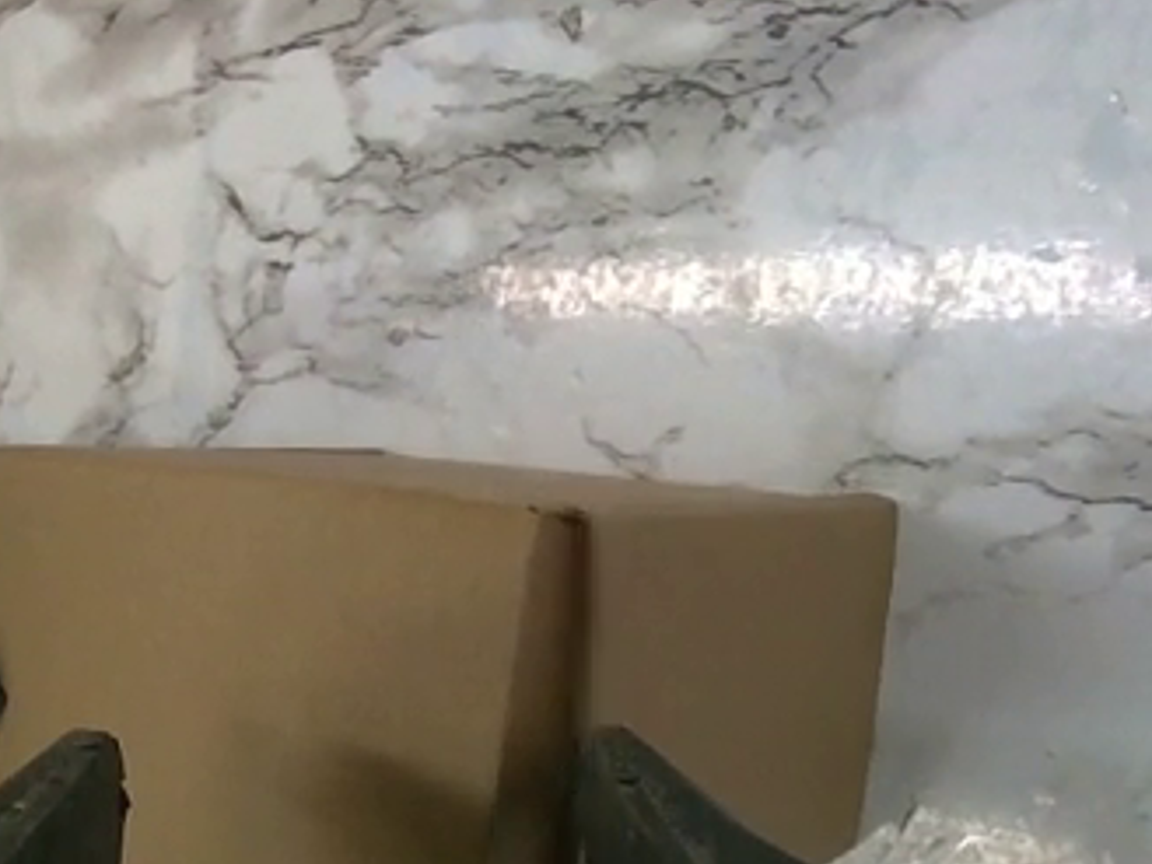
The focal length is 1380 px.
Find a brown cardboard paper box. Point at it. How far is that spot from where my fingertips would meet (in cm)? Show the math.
Where the fingertips would meet: pixel (348, 759), depth ≈ 14.9 cm
Brown cardboard paper box: pixel (344, 659), depth ≈ 16.1 cm
Ahead = object depth - fingertip depth = 16.1 - 14.9 = 1.2 cm
Right of the fingertips ≈ -0.1 cm
Down from the fingertips ≈ -1.0 cm
Total distance = √(ahead² + right² + down²) = √(1.2² + (-0.1)² + (-1.0)²) = 1.6 cm
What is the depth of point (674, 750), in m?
0.168
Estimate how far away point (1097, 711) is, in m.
0.211
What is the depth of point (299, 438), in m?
0.307
